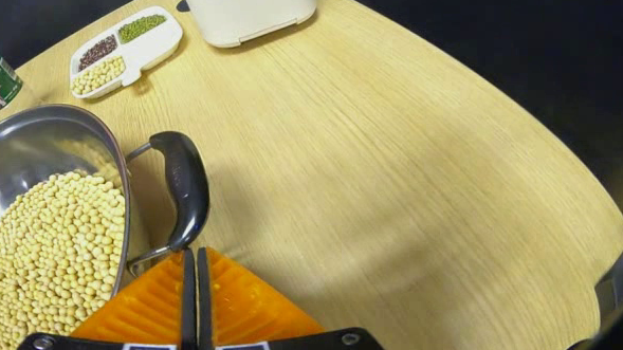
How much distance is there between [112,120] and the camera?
29.8 cm

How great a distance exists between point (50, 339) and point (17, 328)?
0.185 metres

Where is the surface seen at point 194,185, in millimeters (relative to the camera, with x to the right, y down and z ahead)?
(-49, 6, 138)

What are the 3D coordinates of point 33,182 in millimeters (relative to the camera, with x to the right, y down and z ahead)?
(-246, 21, 235)

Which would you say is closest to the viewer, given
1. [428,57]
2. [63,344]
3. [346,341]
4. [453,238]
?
[63,344]

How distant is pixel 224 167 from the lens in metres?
0.241

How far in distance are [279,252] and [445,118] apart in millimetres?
149

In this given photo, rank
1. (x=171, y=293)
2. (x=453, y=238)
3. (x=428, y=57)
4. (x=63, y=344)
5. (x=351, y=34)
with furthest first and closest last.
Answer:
(x=351, y=34)
(x=428, y=57)
(x=453, y=238)
(x=171, y=293)
(x=63, y=344)

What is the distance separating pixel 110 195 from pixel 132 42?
0.834 feet

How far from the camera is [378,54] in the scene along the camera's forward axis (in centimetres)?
27.7

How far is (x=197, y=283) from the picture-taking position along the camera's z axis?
0.116 metres

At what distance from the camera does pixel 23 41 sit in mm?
454

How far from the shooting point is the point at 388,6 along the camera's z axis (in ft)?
2.426

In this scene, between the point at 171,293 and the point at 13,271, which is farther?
the point at 13,271

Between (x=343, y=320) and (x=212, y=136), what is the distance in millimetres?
184

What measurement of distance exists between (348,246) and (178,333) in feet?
0.400

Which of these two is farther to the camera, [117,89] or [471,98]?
[117,89]

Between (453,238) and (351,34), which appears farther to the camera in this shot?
(351,34)

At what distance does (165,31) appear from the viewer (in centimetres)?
34.3

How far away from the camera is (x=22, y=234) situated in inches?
8.01

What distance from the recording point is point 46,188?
0.227 m

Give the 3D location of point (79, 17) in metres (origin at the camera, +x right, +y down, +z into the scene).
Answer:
(-0.452, -0.355, 0.495)

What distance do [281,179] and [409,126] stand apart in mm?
97
